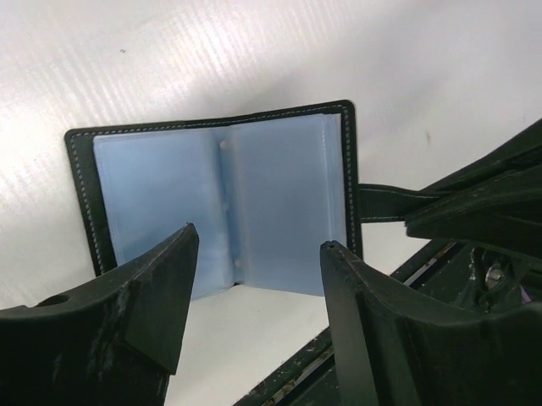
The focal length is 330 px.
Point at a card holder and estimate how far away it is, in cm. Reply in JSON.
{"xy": [260, 181], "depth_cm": 18.1}
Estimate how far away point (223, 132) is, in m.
0.186
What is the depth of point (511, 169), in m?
0.122
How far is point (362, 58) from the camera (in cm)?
23.1
